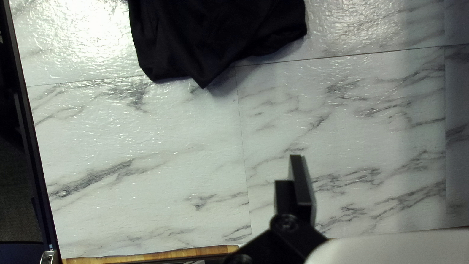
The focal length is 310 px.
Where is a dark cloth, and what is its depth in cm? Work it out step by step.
Pixel: (194, 35)
Endpoints: (134, 44), (285, 44)
Size in the image = 285 - 134 = 151 px
Physical size ≈ 21.5 cm
Distance = focal length · physical size / size in the image = 310 · 21.5 / 151 = 44.1 cm
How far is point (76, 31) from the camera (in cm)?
44.5
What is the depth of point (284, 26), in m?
0.436
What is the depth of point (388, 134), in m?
0.472
